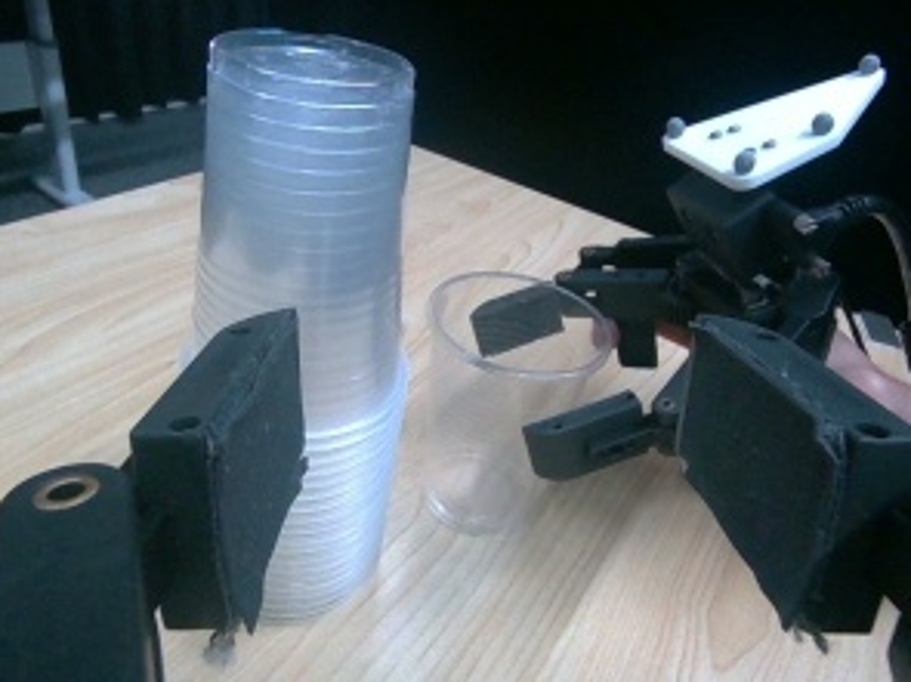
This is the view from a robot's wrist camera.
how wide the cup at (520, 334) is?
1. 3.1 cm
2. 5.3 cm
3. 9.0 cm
2.
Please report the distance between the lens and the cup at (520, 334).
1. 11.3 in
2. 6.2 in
1.
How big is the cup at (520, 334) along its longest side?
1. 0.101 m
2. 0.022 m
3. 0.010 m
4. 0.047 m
1.
